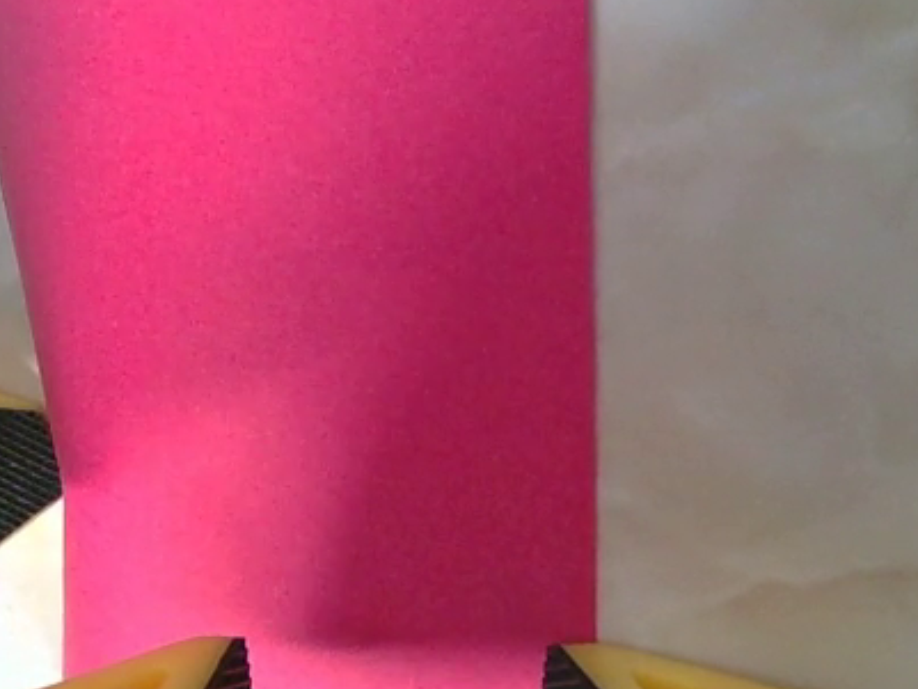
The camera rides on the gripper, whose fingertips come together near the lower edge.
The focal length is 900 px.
[request] Along the gripper's axis, how far is the pink strip at pixel 280,10 ahead of the jaws?
[reply] 0.030 meters forward.
[request] pointing at the pink strip at pixel 280,10: required horizontal and vertical move
[reply] 0.013 meters to the left and 0.063 meters up, roughly.
